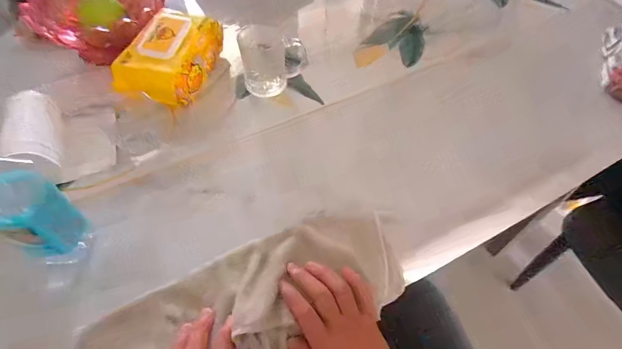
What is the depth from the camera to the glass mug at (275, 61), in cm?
55.1
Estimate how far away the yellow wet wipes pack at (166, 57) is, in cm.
54.3
